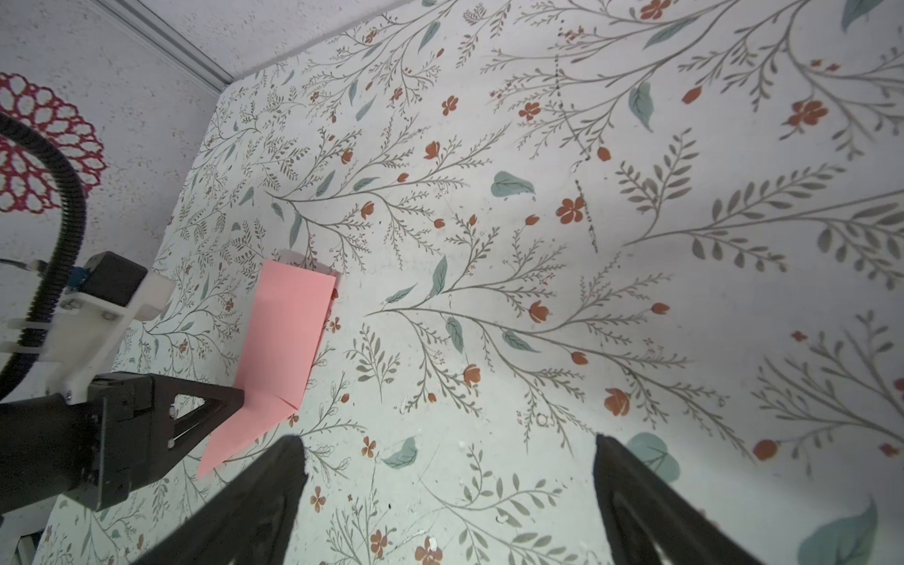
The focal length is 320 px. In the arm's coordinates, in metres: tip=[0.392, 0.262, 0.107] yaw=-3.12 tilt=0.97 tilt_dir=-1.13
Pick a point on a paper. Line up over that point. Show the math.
Paper: pixel (288, 332)
Going straight down, the gripper lands at: (533, 435)
Offset right in the picture ≈ -0.212 m
Offset up in the picture ≈ 0.074 m
Picture right, in the arm's axes = (cos(yaw), sin(yaw)) = (cos(-3.12), sin(-3.12)) = (-1.000, -0.022)
Picture up, in the arm's axes = (-sin(yaw), cos(yaw)) = (0.022, -1.000)
Move = offset right × picture right + offset up × picture up = -0.212 × (-1.000, -0.022) + 0.074 × (0.022, -1.000) = (0.214, -0.069) m
Target = tip + move = (0.392, 0.262) + (0.214, -0.069) = (0.606, 0.193) m
Length of the move = √(0.214² + (-0.069)²) = 0.225 m
Already lined up (within 0.02 m)? 0.225 ≥ 0.02, so no
